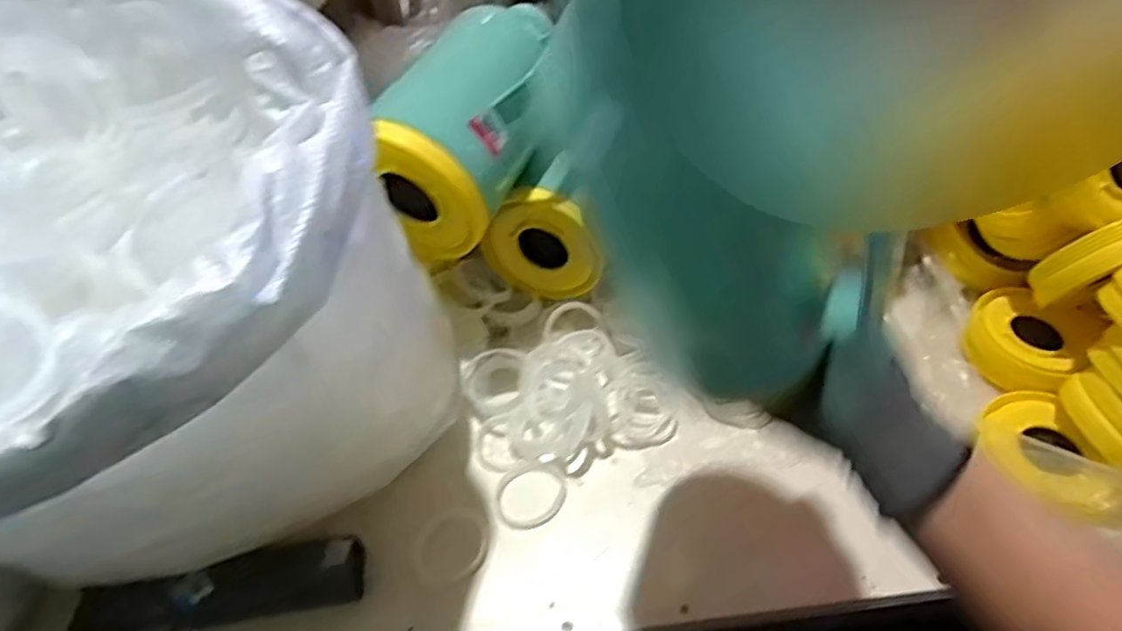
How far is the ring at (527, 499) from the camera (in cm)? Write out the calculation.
Opposite edges: (495, 495), (567, 495)
Actual span ≈ 6.7 cm
Apparent span = 567 − 495 = 72 px
Focal length ≈ 650 px
Depth = focal length × actual span / apparent span = 650 × 6.7 / 72 = 60.5 cm
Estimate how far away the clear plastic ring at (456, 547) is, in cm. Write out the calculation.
Opposite edges: (452, 510), (452, 584)
Actual span ≈ 6.4 cm
Apparent span = 584 − 510 = 74 px
Depth = focal length × actual span / apparent span = 650 × 6.4 / 74 = 56.2 cm
